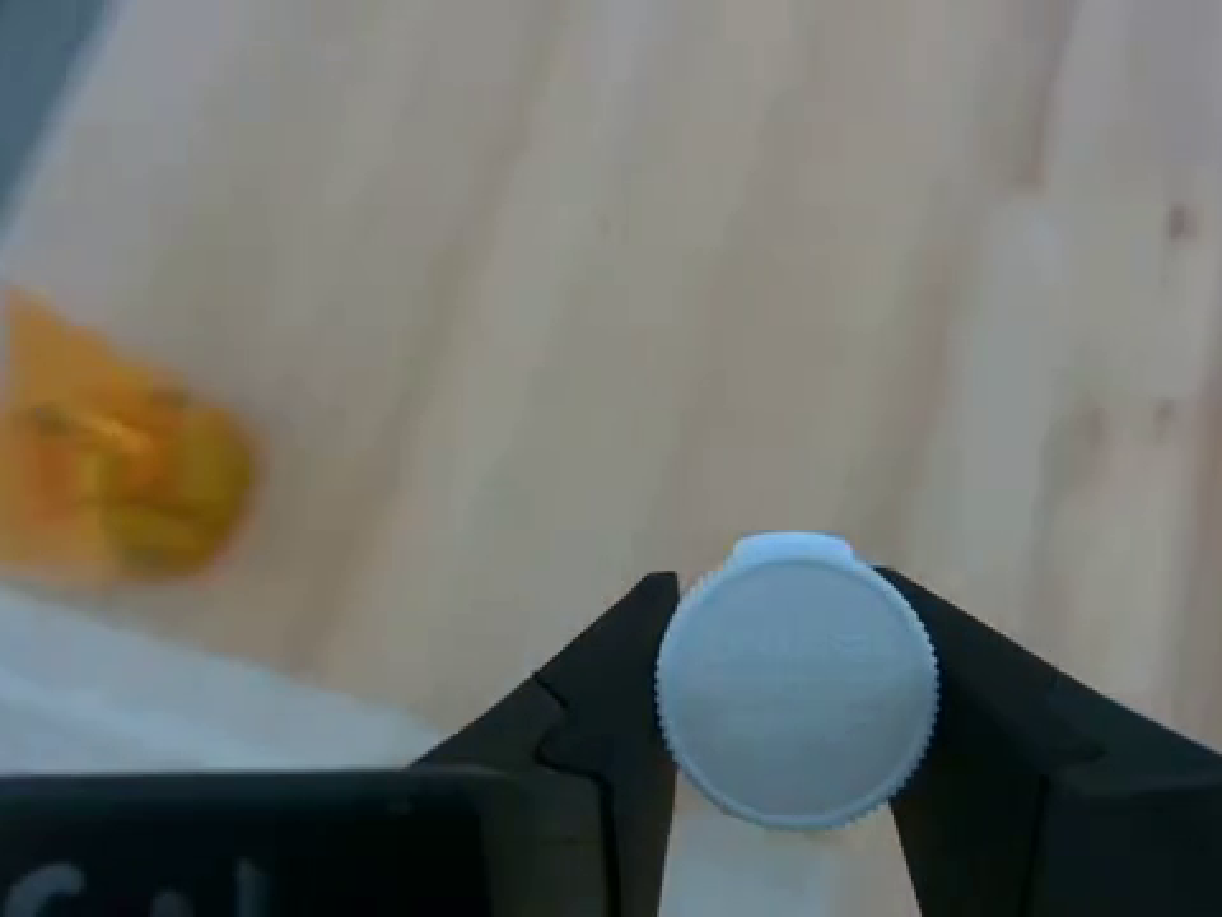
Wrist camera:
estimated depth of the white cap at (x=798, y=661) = 7.6cm.
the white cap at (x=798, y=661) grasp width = 2.6cm.
